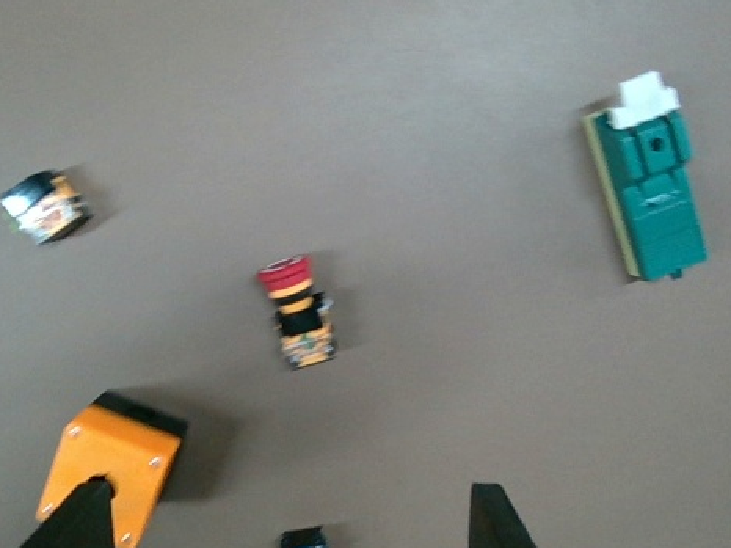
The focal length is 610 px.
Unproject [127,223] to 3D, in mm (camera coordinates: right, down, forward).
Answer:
(-173, -36, 436)

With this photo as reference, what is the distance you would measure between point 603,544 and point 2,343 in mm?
500

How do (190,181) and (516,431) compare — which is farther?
(516,431)

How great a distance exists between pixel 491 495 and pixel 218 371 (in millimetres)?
346

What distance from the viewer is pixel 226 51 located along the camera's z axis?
1.375 ft

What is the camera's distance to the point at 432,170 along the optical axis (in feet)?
1.433

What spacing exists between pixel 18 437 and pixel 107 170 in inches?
8.81

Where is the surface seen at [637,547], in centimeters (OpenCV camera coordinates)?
(22.1, 22.2, 49.1)

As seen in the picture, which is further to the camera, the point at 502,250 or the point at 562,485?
the point at 562,485

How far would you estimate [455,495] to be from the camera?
47.9cm

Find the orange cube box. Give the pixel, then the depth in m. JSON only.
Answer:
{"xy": [112, 467], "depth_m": 0.400}

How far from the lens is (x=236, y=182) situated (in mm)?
434

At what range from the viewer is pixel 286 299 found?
420 millimetres

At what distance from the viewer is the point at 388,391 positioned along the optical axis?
18.24 inches

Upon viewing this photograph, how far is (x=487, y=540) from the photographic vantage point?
0.131 meters

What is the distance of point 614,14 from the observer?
423mm

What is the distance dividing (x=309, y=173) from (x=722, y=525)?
16.89 inches

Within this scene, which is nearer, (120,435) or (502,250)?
(120,435)
